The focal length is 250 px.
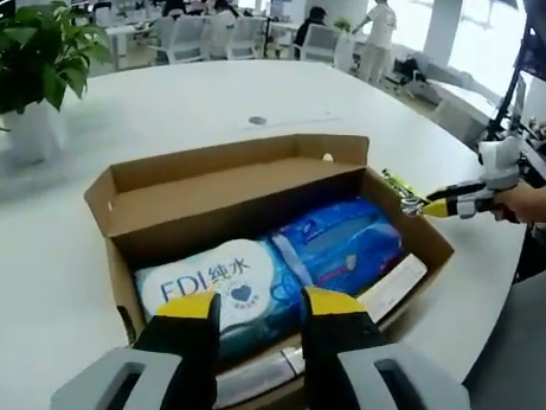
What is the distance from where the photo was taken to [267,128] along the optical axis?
0.509 meters

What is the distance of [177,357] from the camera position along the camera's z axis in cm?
6.3

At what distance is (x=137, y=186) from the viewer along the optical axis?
11.87 inches

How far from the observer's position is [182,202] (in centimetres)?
23.8

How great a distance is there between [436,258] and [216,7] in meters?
3.223

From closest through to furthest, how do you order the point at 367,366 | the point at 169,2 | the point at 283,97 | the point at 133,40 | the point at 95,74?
the point at 367,366 → the point at 283,97 → the point at 169,2 → the point at 95,74 → the point at 133,40

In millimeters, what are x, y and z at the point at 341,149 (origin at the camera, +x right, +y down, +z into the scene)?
(96, -75, 333)

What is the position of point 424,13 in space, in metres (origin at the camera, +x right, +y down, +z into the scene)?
(3.214, -3.714, 3.257)

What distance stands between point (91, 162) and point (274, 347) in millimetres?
406

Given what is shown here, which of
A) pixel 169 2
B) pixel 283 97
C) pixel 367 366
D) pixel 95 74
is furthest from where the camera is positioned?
pixel 95 74

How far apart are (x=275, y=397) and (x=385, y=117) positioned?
75.4 cm

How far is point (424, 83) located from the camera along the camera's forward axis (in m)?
3.661

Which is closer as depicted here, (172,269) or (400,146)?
(172,269)

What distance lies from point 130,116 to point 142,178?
28.7 cm

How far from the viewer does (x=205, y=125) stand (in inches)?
19.17

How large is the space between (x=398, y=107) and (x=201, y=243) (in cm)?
88.1

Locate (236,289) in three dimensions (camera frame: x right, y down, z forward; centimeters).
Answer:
(-2.8, 6.6, 18.7)

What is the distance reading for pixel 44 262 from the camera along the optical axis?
21.1 cm

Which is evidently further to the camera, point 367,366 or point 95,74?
point 95,74

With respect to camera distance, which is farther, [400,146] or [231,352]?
[400,146]

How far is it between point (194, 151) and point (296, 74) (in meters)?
0.732

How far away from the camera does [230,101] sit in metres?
0.593

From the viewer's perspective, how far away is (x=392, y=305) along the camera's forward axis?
0.192 m
